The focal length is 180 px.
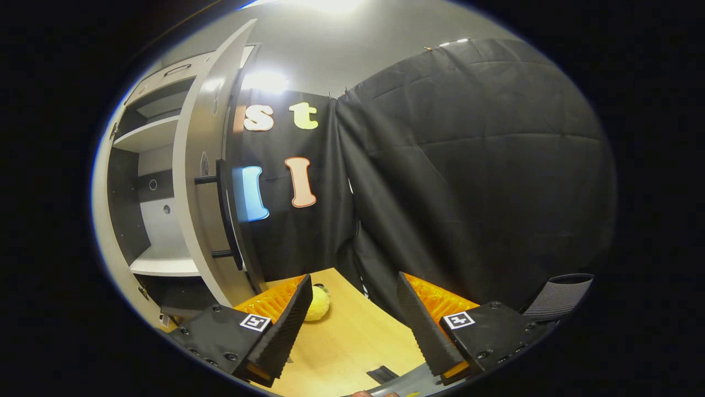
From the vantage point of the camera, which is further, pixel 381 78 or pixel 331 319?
pixel 381 78

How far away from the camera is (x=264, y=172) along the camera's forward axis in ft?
2.507

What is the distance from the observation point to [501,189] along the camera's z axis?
0.421 metres

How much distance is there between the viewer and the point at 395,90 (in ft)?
2.224

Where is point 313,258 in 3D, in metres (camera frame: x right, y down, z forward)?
(-0.227, 0.359, 0.938)

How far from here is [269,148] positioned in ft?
2.590

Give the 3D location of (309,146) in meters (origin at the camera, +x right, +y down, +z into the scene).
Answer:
(-0.254, -0.370, 0.955)

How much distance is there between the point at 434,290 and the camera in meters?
0.103

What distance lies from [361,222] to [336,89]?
3.970 feet

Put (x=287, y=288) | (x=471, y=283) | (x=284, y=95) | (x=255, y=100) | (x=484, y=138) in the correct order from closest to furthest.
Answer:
(x=287, y=288) → (x=484, y=138) → (x=471, y=283) → (x=255, y=100) → (x=284, y=95)

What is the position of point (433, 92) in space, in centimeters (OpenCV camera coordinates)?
(32.9, -51.3, 52.9)

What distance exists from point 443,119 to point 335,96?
3.299 ft

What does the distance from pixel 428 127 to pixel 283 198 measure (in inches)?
29.89

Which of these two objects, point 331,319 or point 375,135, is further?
point 375,135

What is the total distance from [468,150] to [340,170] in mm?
725

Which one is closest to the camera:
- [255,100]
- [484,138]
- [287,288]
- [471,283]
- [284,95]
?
[287,288]

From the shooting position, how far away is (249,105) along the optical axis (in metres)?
0.699

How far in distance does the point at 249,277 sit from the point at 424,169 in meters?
0.732

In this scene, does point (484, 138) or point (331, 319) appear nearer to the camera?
point (484, 138)

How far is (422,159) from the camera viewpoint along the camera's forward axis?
0.665 m

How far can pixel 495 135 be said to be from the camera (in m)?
0.394

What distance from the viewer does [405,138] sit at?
709 millimetres

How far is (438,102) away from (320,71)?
1163mm
